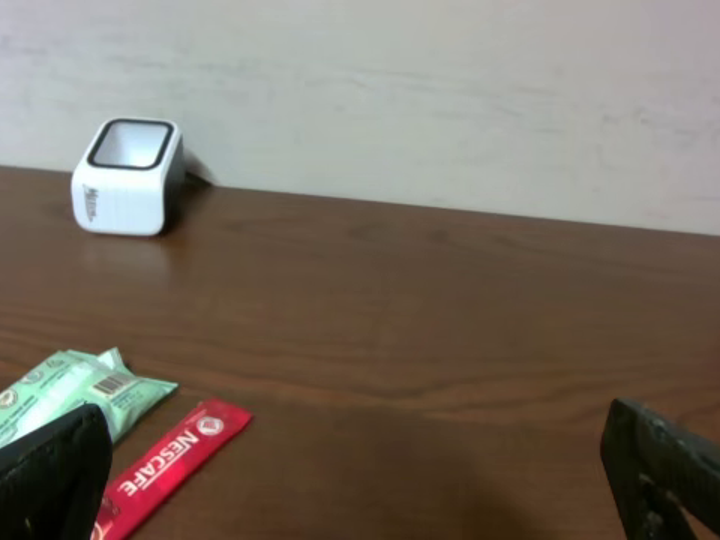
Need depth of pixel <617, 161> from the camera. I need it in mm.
Close to 563 mm.
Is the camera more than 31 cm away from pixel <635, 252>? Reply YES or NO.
YES
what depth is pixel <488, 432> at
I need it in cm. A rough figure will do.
That's 32 cm.
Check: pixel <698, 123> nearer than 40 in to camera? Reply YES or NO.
YES
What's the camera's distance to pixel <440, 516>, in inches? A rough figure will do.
Roughly 10 in.
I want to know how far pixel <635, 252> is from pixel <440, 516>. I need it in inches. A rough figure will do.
Close to 17 in.
